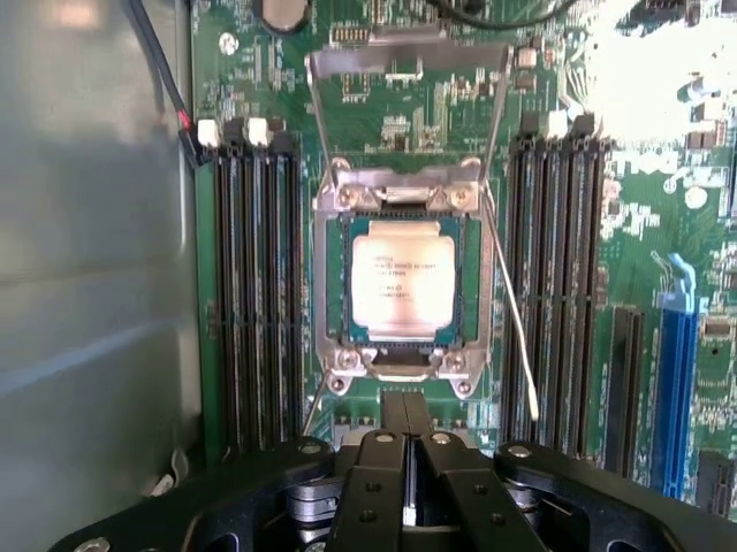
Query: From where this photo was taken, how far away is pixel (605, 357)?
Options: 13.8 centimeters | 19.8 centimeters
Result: 19.8 centimeters
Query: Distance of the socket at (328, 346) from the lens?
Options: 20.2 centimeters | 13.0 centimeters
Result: 20.2 centimeters
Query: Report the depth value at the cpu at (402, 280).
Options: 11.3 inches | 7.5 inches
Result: 7.5 inches
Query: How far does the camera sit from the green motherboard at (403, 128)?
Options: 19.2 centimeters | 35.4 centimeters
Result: 19.2 centimeters
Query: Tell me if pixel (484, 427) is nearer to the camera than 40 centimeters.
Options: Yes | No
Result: Yes
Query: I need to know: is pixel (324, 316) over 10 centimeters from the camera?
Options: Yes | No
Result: Yes
